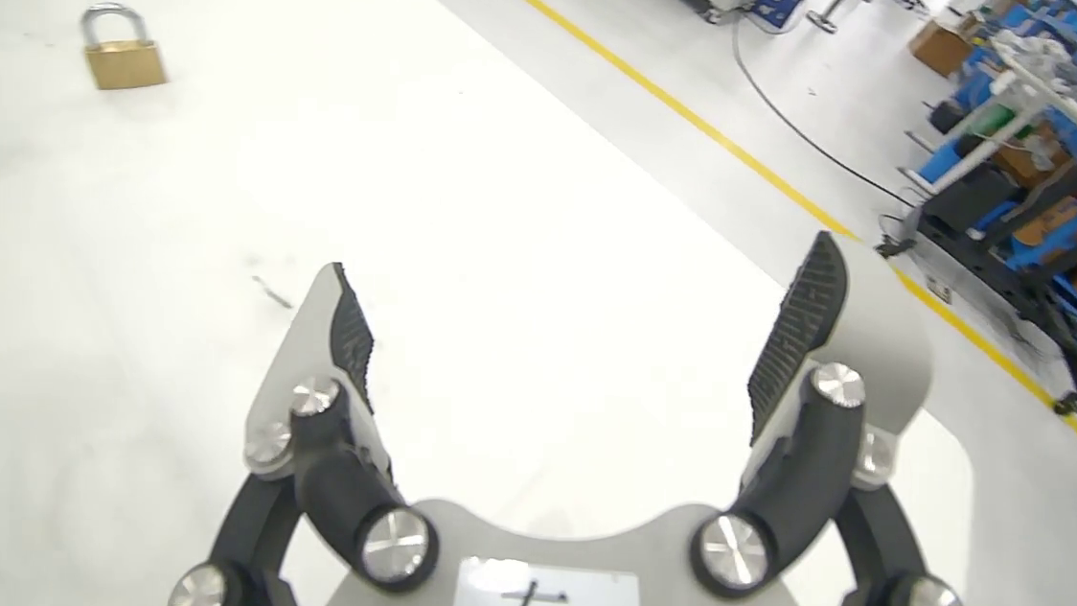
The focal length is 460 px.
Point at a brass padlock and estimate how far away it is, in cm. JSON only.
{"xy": [119, 63], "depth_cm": 29.9}
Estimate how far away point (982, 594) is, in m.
1.144
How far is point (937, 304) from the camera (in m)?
1.900
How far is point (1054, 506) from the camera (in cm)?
141.9
